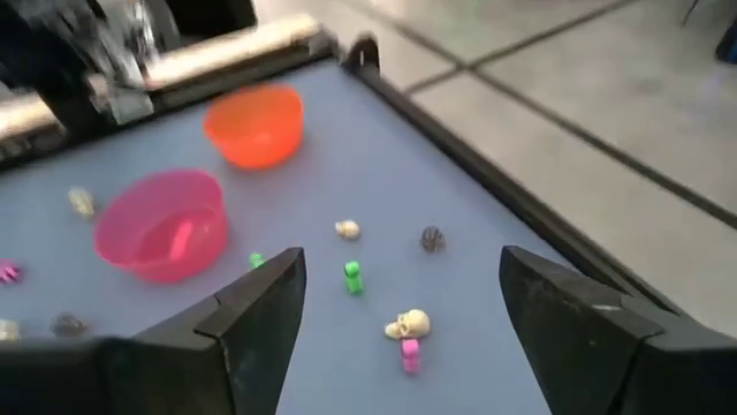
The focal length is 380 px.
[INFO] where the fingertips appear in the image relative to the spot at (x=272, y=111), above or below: below
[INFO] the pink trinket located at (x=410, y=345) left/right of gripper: right
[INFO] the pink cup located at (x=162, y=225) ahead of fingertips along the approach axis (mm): 262
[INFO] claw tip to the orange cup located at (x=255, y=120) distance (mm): 438
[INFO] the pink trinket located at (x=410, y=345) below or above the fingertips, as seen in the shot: below
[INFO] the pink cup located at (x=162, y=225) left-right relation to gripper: left
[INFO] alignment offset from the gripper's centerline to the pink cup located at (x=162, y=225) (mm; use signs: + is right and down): [-223, 100]
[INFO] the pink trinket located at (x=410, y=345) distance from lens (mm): 267
